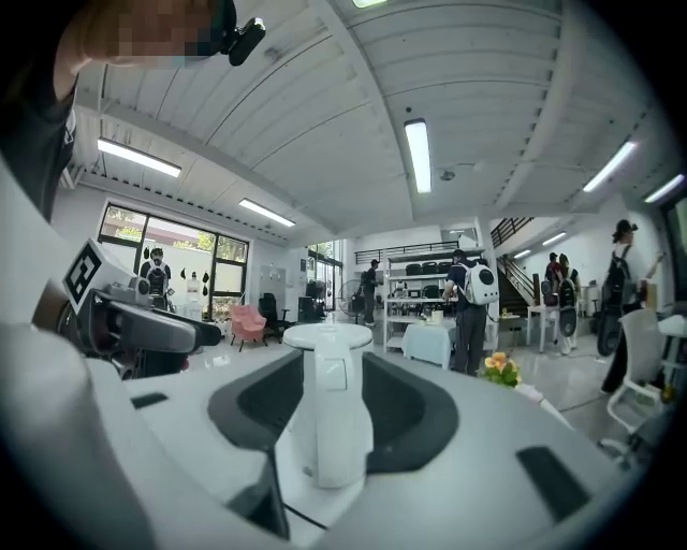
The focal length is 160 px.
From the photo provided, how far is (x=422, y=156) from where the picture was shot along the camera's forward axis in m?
1.349

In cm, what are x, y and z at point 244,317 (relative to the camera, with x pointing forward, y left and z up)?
(326.4, 204.0, -95.7)

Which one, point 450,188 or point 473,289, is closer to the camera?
point 473,289

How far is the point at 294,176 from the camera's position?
2206 mm

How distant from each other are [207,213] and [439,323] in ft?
15.924

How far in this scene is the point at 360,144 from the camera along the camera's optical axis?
63.85 inches

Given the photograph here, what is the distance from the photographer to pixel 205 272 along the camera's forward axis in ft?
10.639

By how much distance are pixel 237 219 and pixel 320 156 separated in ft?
8.961

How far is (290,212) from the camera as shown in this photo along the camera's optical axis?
316.8 centimetres

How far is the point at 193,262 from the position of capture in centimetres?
299.6

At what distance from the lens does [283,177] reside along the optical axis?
7.242 feet

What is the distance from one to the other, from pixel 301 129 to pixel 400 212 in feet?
8.304

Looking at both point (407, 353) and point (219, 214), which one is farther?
point (219, 214)

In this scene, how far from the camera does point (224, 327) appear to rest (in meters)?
3.211

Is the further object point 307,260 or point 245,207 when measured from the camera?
point 307,260

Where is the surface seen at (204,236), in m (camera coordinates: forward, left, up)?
(3.197, 3.137, 0.894)

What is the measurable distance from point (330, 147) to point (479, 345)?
9.460ft

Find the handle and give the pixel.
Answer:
[334, 418]
